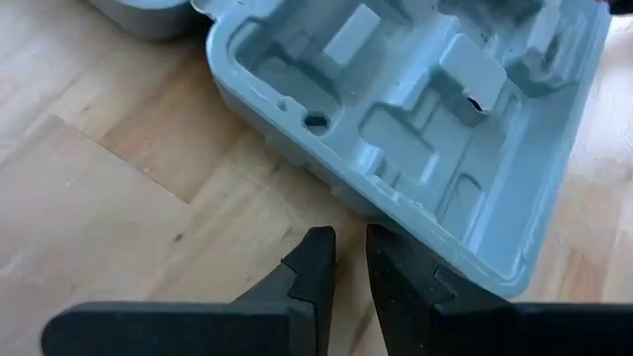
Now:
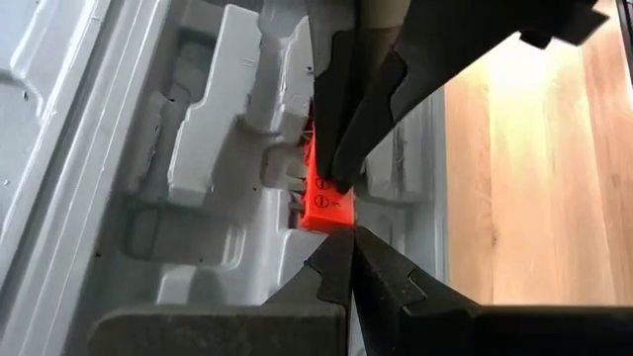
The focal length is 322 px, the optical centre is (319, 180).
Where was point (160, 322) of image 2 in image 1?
on the gripper
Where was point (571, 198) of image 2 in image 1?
out of view
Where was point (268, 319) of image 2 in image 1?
on the gripper
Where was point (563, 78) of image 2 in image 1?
out of view
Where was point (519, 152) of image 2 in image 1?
out of view
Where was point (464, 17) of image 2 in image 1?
out of view
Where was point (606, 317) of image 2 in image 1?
on the gripper
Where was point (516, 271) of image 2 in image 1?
out of view
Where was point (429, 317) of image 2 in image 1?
on the gripper
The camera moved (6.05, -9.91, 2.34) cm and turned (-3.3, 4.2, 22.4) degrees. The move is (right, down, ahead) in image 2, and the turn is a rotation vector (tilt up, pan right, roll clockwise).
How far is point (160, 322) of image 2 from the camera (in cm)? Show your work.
Match in image 1: it moves with the camera, so can't triangulate
Depth ≈ 3.5 cm
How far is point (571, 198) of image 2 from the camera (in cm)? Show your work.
Match in image 1: out of view, so can't triangulate
Depth ≈ 18.2 cm
